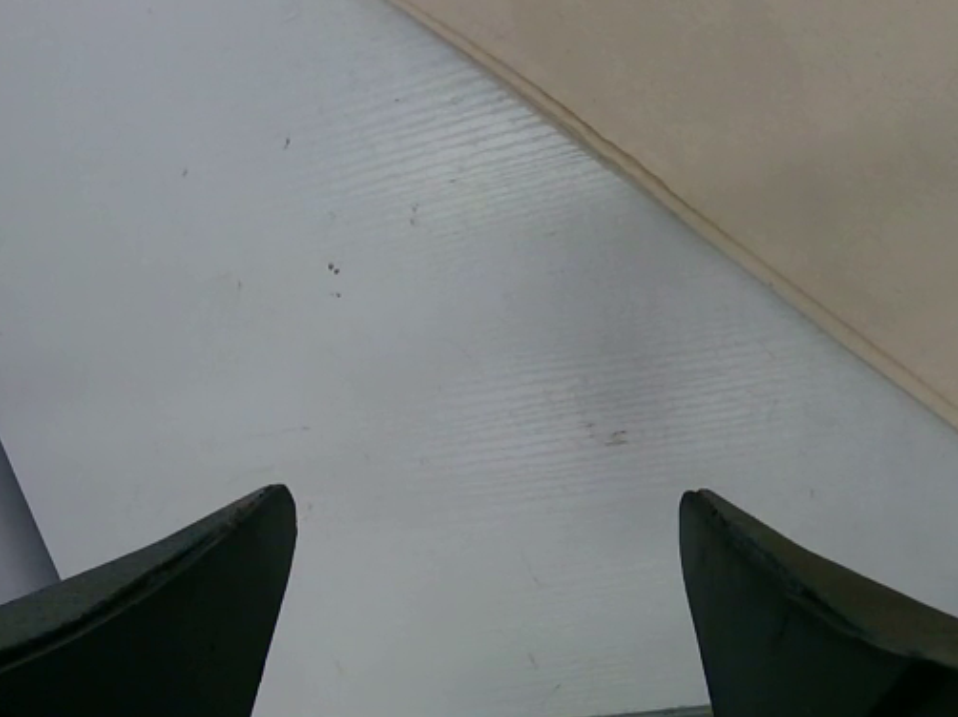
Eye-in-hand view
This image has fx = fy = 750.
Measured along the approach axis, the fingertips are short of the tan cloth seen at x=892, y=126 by 0.16 m.
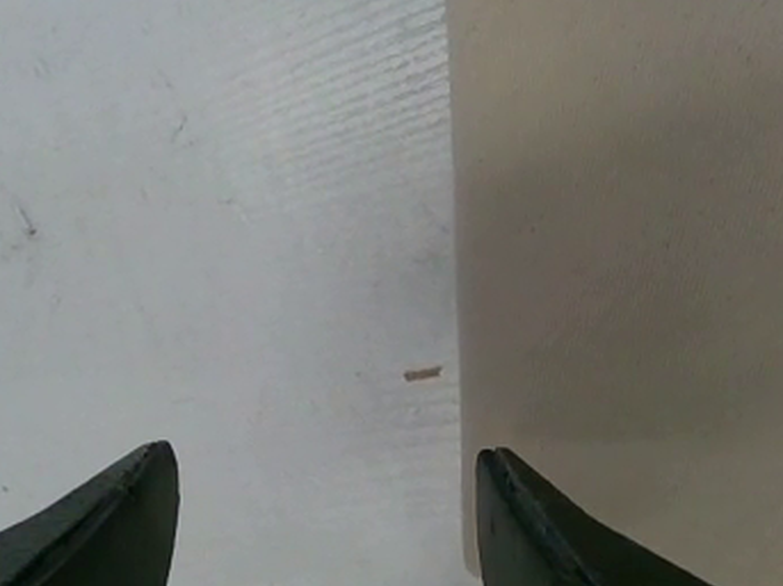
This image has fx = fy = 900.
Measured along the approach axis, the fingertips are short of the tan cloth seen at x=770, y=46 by 0.09 m.
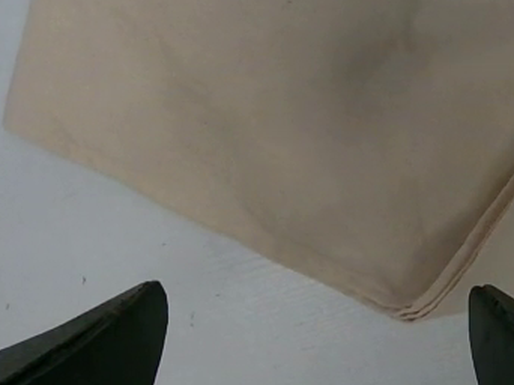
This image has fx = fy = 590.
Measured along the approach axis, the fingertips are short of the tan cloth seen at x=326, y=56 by 0.13 m.
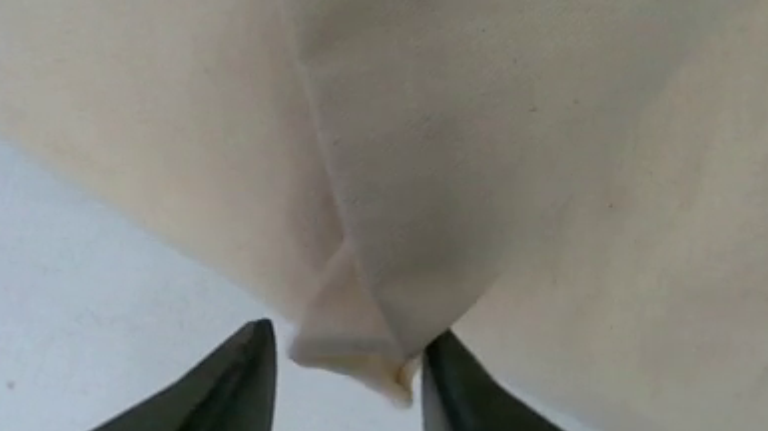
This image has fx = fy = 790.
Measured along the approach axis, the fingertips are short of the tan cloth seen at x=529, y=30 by 0.06 m.
